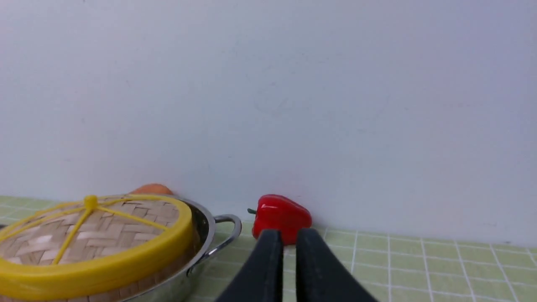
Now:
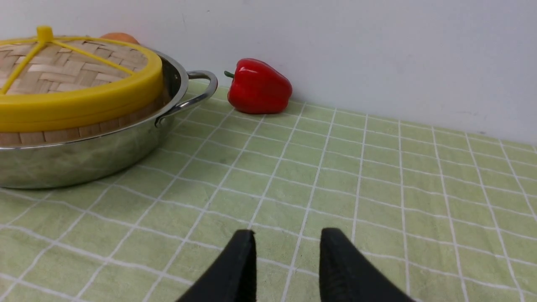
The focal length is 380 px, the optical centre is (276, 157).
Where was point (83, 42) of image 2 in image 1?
[122, 204]
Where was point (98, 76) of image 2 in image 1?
[136, 236]
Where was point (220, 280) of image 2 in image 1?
on the gripper
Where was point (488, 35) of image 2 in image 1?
[486, 153]
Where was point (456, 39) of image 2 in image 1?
[457, 159]
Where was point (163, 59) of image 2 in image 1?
[192, 208]
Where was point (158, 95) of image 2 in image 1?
[188, 245]
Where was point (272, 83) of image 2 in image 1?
[292, 216]
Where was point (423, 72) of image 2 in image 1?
[433, 191]
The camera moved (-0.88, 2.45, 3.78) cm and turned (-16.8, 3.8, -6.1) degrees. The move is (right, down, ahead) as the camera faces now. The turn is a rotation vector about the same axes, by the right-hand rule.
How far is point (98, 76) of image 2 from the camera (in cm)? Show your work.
Match in image 1: (136, 236)
Lens distortion: small
Without the rotation = (136, 236) rotated by (16.8, -3.8, 6.1) degrees = (107, 107)
Parallax in y = 107 − 76 = 31 px
Pixels from centre = 107 − 157 = -50 px
Depth = (focal length × move down − pixels from centre × move ahead) ÷ parallax = (380 × 2.45 − (-50) × 3.78) ÷ 31 = (931 − (-189)) ÷ 31 = 1120 ÷ 31 = 36.1 cm
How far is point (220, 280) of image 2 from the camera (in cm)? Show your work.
Match in image 1: it moves with the camera, so can't triangulate
Estimated depth ≈ 8.5 cm
